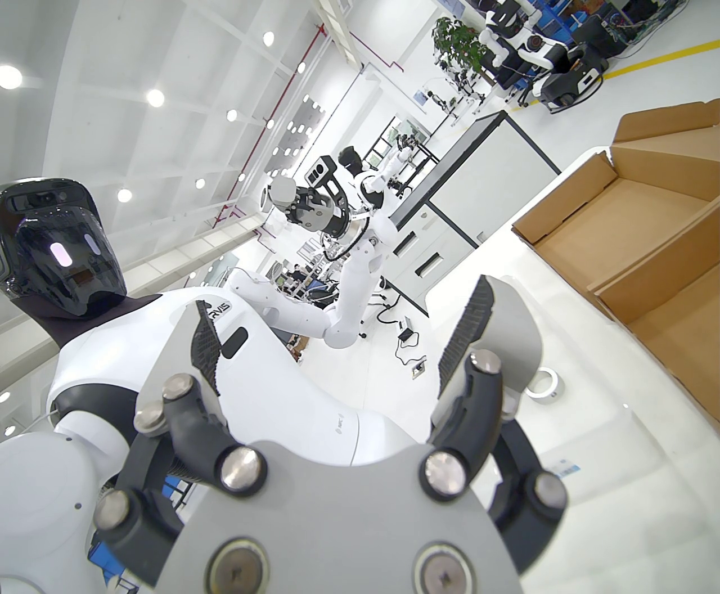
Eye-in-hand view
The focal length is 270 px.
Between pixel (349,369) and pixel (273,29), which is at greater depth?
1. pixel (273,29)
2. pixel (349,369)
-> 1. pixel (273,29)
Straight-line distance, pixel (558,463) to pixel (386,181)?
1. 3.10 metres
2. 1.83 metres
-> 2. 1.83 metres
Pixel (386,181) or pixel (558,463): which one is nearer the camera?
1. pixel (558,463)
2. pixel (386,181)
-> 1. pixel (558,463)
